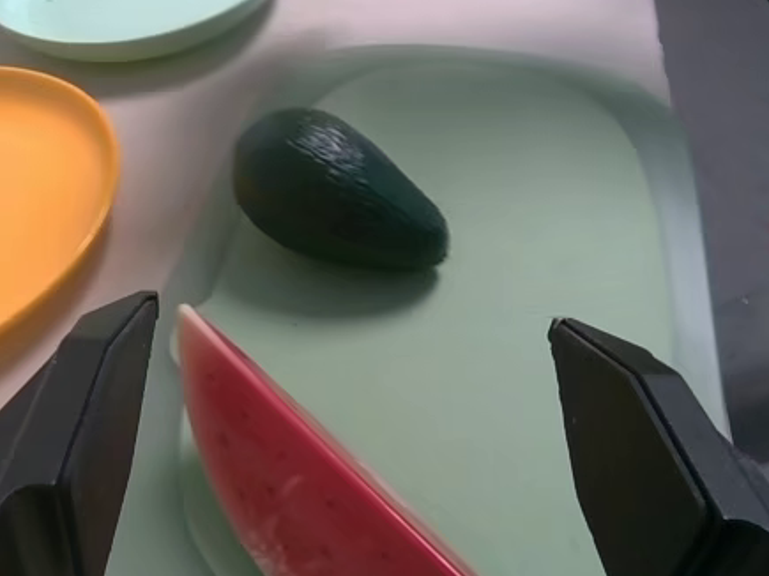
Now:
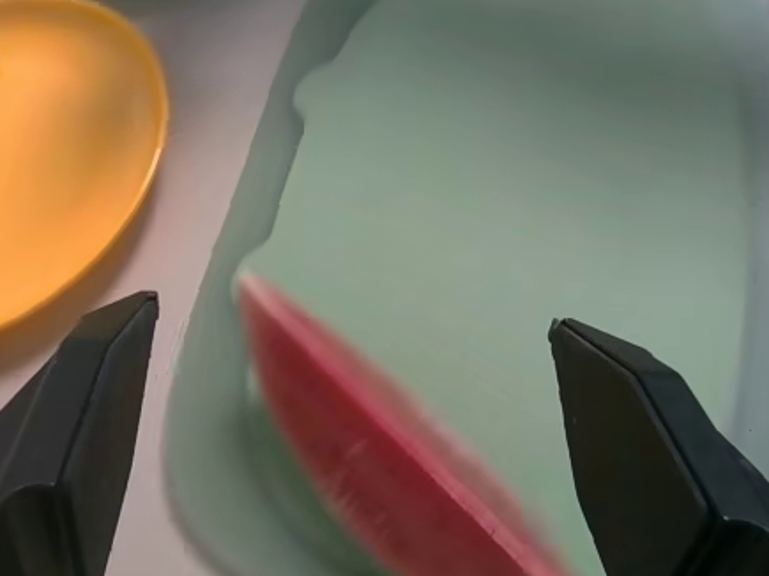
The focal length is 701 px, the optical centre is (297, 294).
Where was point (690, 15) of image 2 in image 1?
[604, 126]
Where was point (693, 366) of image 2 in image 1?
hidden
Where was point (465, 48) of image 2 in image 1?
[406, 141]
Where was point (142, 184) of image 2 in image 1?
[87, 239]
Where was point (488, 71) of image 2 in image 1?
[426, 162]
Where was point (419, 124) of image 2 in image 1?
hidden
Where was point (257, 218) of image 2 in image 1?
[200, 279]
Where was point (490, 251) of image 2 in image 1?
[427, 319]
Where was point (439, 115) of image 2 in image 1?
hidden
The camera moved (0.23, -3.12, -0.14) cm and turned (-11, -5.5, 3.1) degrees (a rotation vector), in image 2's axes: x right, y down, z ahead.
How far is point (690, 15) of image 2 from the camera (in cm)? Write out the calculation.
Same point in image 1: (604, 126)
Lens distortion: small
Without the rotation = (604, 126) rotated by (11, 5.5, -3.1) degrees = (700, -59)
Parallax in y = -59 − 15 = -74 px
Pixels from centre = -59 − 294 = -353 px
Depth = (focal length × move down − pixels from centre × move ahead) / parallax = (701 × (-3.12) − (-353) × (-0.14)) / (-74) = (-2187.12 − 49.42) / (-74) = -2236.54 / (-74) = 30.2 cm
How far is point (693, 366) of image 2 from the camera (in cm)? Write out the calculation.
Same point in image 1: hidden, so can't triangulate
Depth ≈ 24.9 cm
